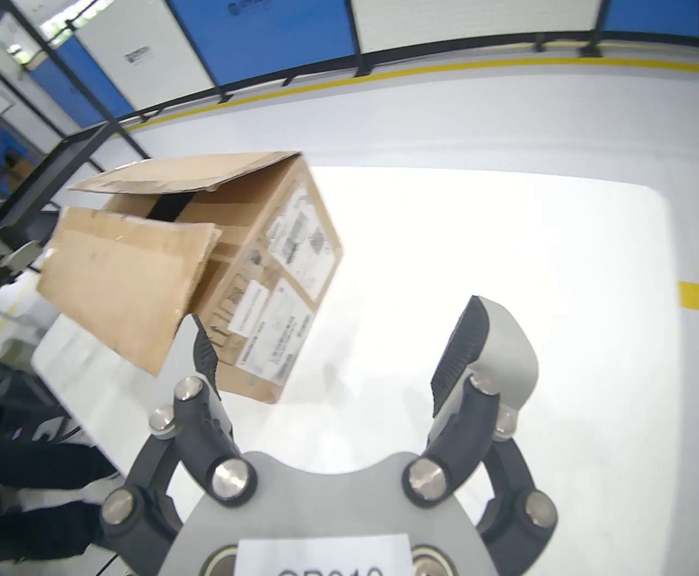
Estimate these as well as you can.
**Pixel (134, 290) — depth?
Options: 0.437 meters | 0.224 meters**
0.224 meters

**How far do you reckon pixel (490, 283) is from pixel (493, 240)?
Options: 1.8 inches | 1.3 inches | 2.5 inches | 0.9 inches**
2.5 inches

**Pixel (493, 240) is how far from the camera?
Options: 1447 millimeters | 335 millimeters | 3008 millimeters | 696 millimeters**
335 millimeters

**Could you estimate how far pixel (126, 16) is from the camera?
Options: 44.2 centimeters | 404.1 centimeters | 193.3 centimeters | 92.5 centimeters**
193.3 centimeters

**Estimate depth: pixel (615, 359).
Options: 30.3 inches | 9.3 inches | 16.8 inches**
9.3 inches

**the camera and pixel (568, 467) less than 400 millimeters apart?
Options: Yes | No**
Yes

